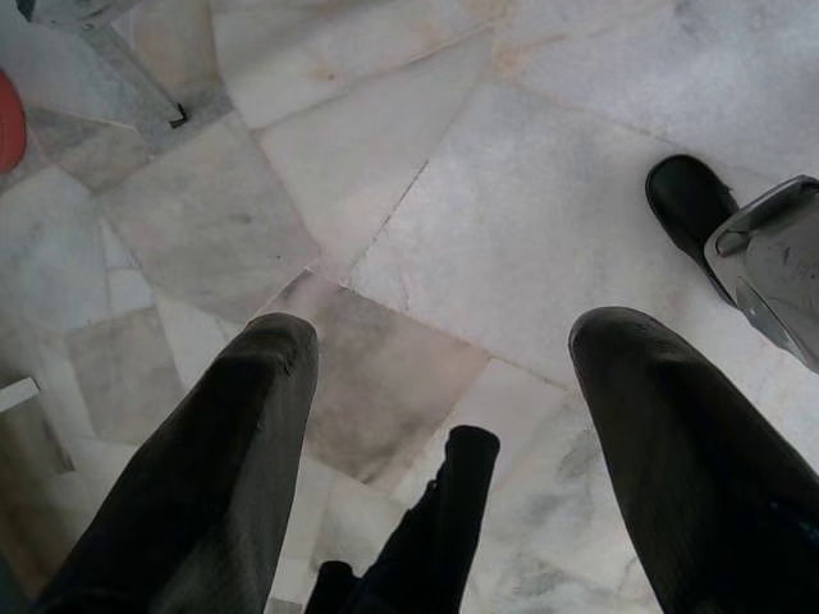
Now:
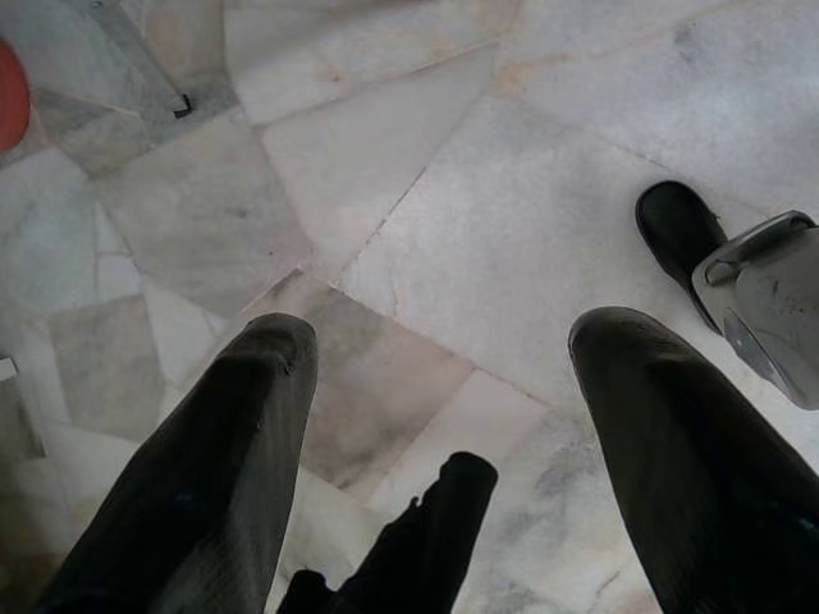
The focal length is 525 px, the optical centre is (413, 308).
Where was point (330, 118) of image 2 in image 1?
[328, 117]
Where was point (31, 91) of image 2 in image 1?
[26, 111]
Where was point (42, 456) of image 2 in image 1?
[72, 469]
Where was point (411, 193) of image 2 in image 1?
[415, 187]
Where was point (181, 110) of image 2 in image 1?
[176, 120]
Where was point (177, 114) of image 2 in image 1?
[173, 124]
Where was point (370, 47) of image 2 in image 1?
[362, 42]
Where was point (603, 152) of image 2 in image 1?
[607, 132]
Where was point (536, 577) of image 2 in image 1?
[565, 557]
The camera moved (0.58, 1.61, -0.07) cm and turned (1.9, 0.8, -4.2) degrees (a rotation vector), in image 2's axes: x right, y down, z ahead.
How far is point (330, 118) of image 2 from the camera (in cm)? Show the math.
In image 1: (328, 117)
Lens distortion: small
Corrected for the turn = (328, 117) rotated by (-1.9, -0.8, 4.2) degrees = (335, 130)
Disparity in y = 130 - 118 = 12 px
Pixels from centre = 130 - 308 = -178 px
Depth = (focal length * move down - pixels from centre * move ahead) / disparity = (525 * 1.61 - (-178) * (-0.07)) / 12 = (845.25 - 12.46) / 12 = 832.79 / 12 = 69.4 cm
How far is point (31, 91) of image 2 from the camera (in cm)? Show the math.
In image 1: (26, 111)
Lens distortion: small
Corrected for the turn = (26, 111) rotated by (-1.9, -0.8, 4.2) degrees = (34, 101)
Disparity in y = 101 - 91 = 10 px
Pixels from centre = 101 - 308 = -207 px
Depth = (focal length * move down - pixels from centre * move ahead) / disparity = (525 * 1.61 - (-207) * (-0.07)) / 10 = (845.25 - 14.49) / 10 = 830.76 / 10 = 83.1 cm
